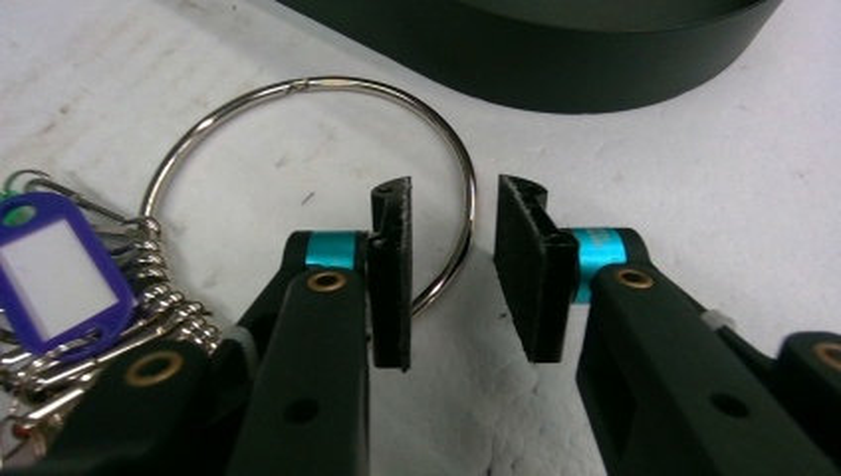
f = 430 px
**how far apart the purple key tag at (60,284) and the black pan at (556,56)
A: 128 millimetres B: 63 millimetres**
A: 128 millimetres

